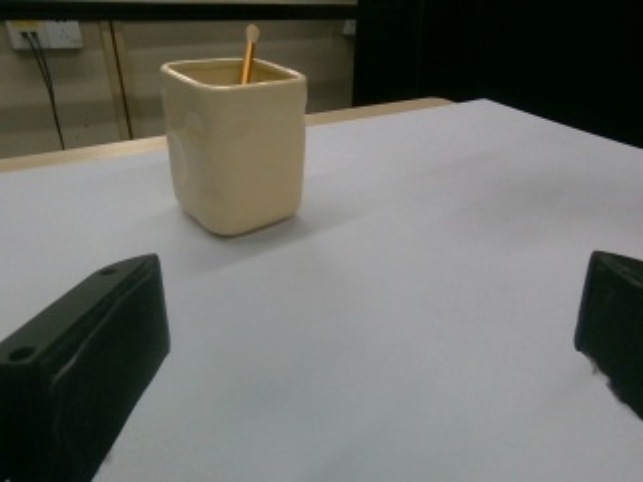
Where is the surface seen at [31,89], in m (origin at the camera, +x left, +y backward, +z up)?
(0.813, -1.224, 0.425)

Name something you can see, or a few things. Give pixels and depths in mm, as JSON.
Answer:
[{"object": "wooden stick", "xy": [248, 51], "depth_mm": 336}, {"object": "cup", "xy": [236, 141], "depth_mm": 280}]

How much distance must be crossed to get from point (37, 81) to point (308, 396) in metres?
1.39

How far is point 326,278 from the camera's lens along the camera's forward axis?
0.29 meters

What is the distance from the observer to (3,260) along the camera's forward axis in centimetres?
28.9

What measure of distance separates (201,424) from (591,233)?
1.119 ft

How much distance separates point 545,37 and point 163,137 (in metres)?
1.00

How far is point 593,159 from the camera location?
1.682 ft

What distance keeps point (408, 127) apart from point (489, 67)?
862mm

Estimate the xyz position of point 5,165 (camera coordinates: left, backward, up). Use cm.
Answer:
(32.5, -45.0, 7.8)

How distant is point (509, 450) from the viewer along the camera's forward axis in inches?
7.58

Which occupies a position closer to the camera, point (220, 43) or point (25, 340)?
point (25, 340)

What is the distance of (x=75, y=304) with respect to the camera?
0.07m

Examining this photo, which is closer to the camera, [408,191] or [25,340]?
[25,340]

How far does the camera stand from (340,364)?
0.23 meters

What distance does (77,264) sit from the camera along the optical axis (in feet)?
0.95

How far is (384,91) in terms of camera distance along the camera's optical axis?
152.3 centimetres
